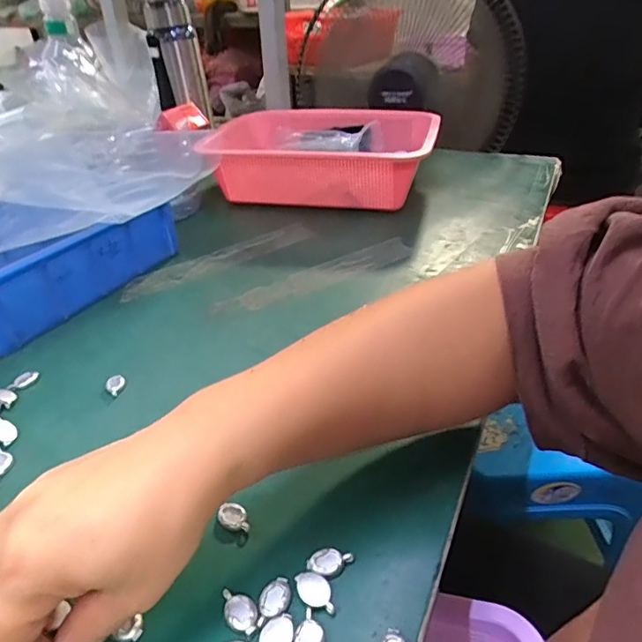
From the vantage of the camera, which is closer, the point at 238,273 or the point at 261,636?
the point at 261,636

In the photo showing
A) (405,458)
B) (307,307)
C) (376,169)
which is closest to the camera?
(405,458)

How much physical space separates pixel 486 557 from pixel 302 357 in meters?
0.406

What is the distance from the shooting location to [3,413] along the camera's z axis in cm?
35.3

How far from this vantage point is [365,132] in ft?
2.227

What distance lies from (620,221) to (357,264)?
295 millimetres

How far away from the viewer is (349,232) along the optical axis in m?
0.583

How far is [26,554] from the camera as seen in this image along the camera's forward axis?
17.9 centimetres

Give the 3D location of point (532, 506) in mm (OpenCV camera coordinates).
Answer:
(264, 232, 620)

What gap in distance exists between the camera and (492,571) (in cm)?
51.8

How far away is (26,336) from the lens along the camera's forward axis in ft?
1.390

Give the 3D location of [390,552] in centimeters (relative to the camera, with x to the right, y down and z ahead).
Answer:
(3.6, 12.0, 25.7)

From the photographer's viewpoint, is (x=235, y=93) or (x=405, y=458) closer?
(x=405, y=458)

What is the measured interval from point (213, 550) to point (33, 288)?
286 millimetres

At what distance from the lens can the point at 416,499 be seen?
0.282 metres

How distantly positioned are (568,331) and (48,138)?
625mm

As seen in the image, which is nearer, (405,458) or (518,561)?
(405,458)

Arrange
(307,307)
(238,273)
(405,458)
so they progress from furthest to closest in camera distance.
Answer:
(238,273) → (307,307) → (405,458)

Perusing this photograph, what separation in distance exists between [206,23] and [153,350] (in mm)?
1591

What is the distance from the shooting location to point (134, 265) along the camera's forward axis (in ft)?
1.658

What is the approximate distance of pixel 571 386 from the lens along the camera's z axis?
0.800 feet

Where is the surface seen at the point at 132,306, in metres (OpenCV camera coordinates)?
(-0.181, -0.014, 0.475)

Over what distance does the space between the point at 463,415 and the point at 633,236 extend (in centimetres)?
12.3
